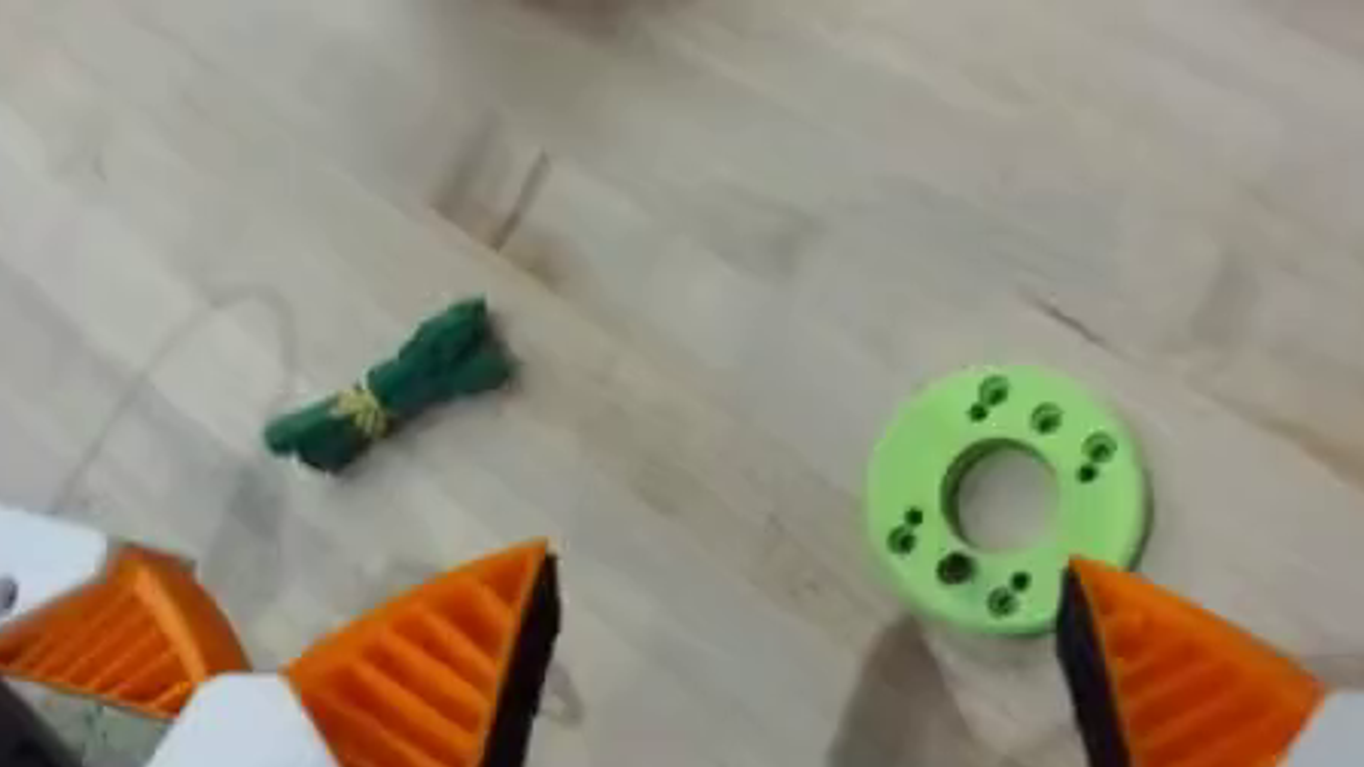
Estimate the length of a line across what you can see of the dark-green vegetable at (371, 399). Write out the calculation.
True span ≈ 10.0 cm
Endpoints: (271, 452), (498, 334)
Span in pixels = √((498 - 271)² + (452 - 334)²) = 256 px
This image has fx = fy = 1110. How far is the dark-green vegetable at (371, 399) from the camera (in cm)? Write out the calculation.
Distance = focal length × true span / span in pixels = 1110 × 10.0 / 256 = 43.4 cm
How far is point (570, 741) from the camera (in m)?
0.412
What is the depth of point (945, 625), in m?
0.374
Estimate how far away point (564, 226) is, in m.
0.441
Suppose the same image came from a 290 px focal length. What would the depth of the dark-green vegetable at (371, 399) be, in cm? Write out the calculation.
Distance = focal length × true span / span in pixels = 290 × 10.0 / 256 = 11.3 cm
